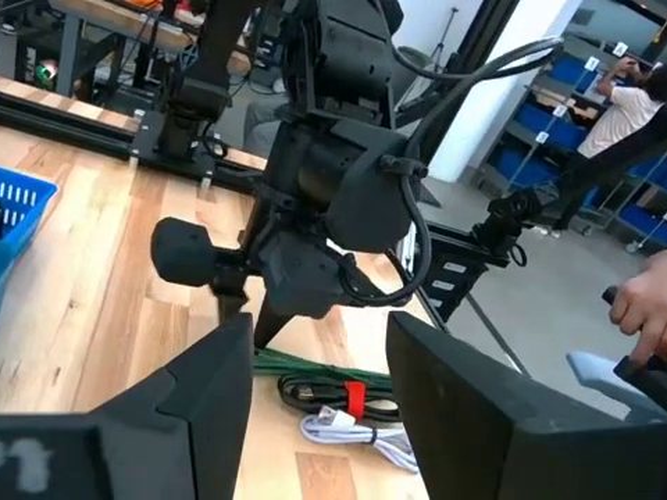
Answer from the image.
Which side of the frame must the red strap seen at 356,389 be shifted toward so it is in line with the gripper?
left
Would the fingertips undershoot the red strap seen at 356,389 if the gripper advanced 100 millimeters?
yes
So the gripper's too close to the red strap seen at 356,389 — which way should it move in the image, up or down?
up
